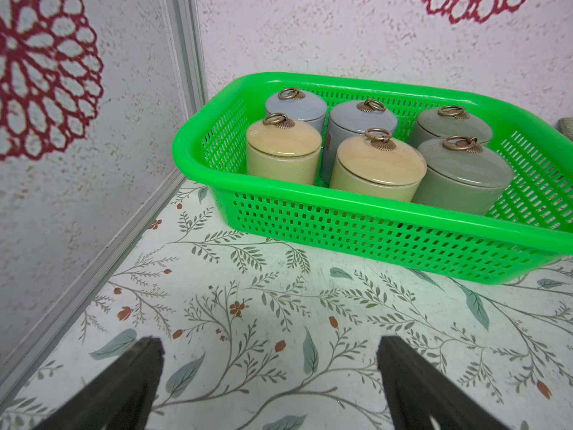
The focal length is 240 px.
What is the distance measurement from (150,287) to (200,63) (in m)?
0.352

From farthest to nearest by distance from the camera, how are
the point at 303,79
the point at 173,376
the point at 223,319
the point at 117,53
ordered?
the point at 303,79 > the point at 117,53 > the point at 223,319 > the point at 173,376

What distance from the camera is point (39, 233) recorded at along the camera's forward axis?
0.749ft

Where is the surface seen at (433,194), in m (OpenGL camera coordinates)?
(0.141, 0.019, -0.237)

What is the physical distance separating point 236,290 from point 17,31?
27.4 centimetres

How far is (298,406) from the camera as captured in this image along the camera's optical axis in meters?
0.167

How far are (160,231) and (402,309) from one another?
0.842 feet

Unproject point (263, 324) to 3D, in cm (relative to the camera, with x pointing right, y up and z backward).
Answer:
(-2.0, -8.6, -20.3)

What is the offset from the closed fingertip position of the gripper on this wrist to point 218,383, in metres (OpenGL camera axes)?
(-0.045, -0.064, -0.077)

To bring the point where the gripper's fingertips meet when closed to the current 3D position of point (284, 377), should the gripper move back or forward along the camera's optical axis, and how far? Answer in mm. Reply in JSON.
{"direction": "forward", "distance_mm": 82}

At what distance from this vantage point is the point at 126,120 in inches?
12.16

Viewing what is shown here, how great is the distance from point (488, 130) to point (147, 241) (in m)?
0.391

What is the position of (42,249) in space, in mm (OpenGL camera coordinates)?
(-246, -33, -232)

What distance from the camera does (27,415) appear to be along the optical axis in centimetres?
15.1

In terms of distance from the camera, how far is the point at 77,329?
190 mm

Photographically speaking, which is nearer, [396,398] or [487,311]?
[396,398]

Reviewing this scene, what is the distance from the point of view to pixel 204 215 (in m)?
0.285

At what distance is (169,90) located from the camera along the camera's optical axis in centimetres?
37.9

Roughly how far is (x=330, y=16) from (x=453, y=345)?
0.389 m

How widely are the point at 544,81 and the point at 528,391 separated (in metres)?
0.369

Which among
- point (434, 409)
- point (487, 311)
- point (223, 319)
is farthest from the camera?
point (487, 311)

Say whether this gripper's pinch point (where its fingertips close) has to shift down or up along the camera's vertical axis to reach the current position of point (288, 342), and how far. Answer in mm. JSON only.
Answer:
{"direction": "down", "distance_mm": 46}

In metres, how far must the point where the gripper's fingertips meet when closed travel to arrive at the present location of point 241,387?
0.105

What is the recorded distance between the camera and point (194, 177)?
0.197m

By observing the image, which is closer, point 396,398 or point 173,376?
point 396,398

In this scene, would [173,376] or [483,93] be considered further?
[483,93]

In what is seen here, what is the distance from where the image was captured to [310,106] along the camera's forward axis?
296mm
